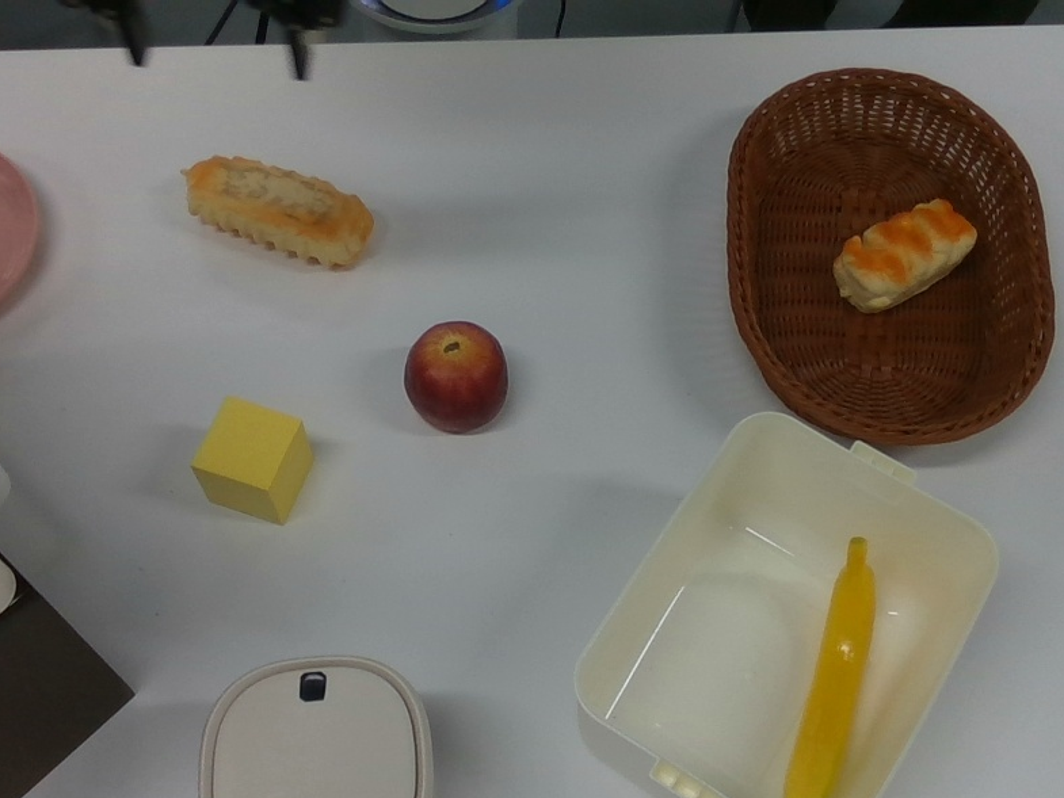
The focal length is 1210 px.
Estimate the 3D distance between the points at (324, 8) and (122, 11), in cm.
11.4
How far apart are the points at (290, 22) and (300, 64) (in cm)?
3.2
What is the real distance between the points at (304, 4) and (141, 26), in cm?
10.5
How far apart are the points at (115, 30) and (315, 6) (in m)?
0.12
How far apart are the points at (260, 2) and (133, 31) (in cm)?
9.0
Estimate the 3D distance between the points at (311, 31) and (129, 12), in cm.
9.9
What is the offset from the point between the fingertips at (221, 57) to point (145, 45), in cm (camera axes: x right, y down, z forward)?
-4.3, -0.7, -0.1
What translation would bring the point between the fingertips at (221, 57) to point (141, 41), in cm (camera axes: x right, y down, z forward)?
-4.3, -0.6, -0.8
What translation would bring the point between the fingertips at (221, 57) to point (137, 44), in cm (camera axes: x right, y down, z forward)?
-4.3, -0.3, -1.4
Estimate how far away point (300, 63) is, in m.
0.67
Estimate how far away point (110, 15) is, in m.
0.64
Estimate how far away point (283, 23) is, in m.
0.64
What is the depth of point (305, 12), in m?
0.64
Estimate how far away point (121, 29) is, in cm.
65.5
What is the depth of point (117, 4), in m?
0.64
